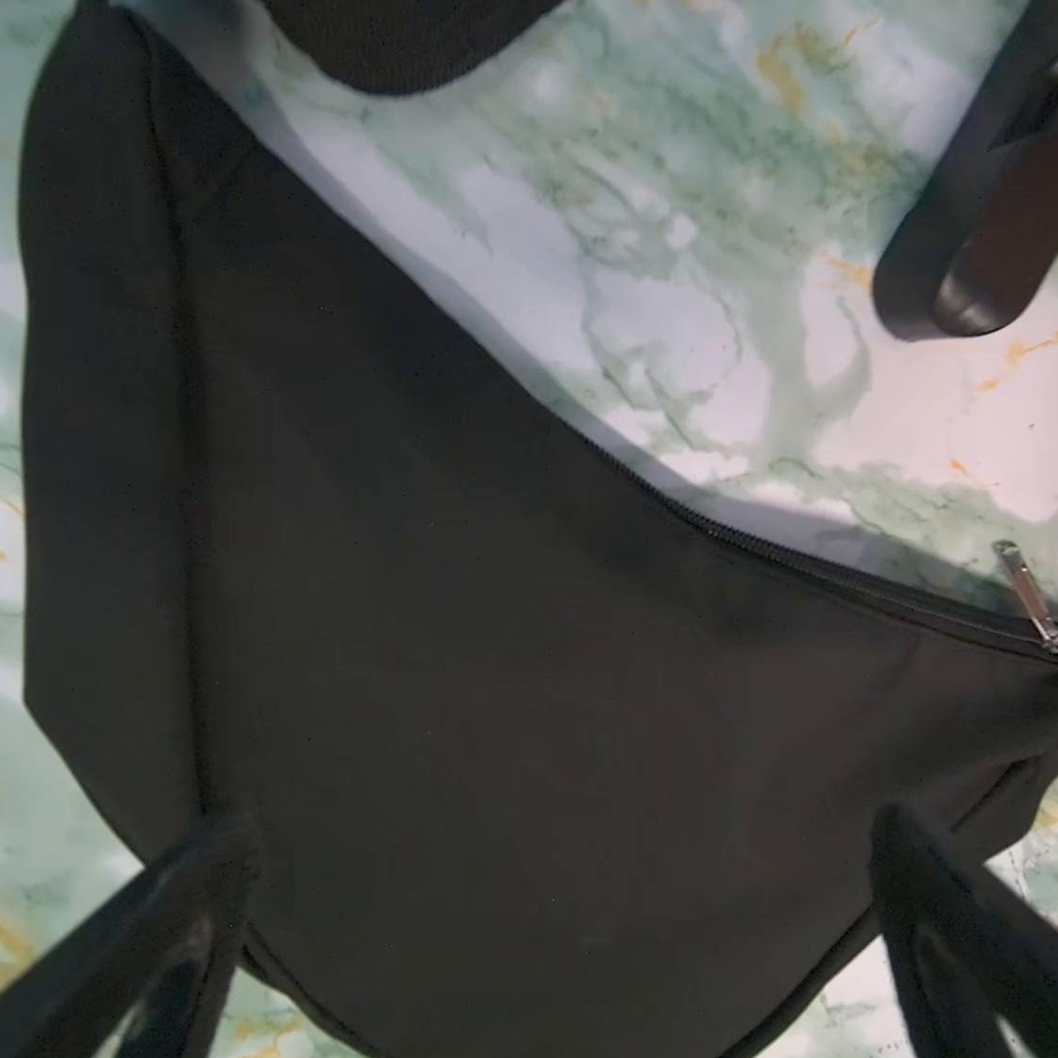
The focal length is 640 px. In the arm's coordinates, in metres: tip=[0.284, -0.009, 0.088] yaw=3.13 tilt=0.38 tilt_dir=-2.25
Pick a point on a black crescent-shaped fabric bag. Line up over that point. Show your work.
Black crescent-shaped fabric bag: pixel (496, 630)
Spot straight below the gripper: (483, 632)
Gap right in the image ≈ 0.003 m
Gap up in the image ≈ 0.000 m
Image right, in the arm's axes = (cos(yaw), sin(yaw)) = (cos(3.13), sin(3.13)) = (-1.000, 0.012)
Image up, in the arm's axes = (-sin(yaw), cos(yaw)) = (-0.012, -1.000)
Move = gap right × image right + gap up × image up = 0.003 × (-1.000, 0.012) + 0.000 × (-0.012, -1.000) = (-0.003, 0.000) m
New position = tip + move = (0.284, -0.009) + (-0.003, 0.000) = (0.281, -0.009) m
Distance to move = √((-0.003)² + 0.000²) = 0.003 m
Lined up to begin with (within 0.02 m)? 0.003 < 0.02, so yes
